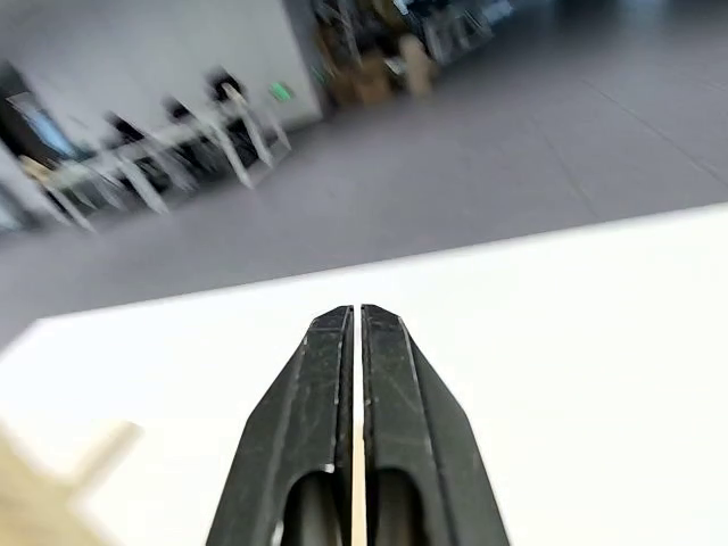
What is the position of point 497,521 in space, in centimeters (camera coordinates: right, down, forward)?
(2.0, 3.3, 5.1)

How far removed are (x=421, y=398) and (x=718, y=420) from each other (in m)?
0.28

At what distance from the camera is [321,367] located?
68mm

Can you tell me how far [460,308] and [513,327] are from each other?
55 mm

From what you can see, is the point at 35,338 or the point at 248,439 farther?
the point at 35,338

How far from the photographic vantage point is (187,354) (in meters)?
0.45

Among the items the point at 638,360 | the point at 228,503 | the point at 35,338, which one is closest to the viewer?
the point at 228,503

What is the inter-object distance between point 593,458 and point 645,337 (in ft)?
0.37

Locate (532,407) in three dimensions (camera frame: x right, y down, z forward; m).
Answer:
(0.130, 0.085, 0.262)

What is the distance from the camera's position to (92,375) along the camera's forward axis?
48.2 cm

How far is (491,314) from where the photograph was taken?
0.34m

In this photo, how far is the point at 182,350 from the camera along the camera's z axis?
1.503 feet

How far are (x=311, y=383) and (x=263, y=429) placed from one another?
0.037 ft

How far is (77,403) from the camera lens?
1.468ft

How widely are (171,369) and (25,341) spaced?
1.395 ft

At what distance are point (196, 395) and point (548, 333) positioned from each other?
0.37 m

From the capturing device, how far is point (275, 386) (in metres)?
0.07

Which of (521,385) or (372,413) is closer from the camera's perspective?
(372,413)

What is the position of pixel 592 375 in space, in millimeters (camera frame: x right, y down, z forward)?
(177, 62, 265)

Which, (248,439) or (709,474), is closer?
(248,439)

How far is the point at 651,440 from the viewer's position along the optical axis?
224 mm

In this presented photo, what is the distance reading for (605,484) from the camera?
215 mm

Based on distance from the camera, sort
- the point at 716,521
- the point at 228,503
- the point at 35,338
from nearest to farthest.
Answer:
the point at 228,503
the point at 716,521
the point at 35,338
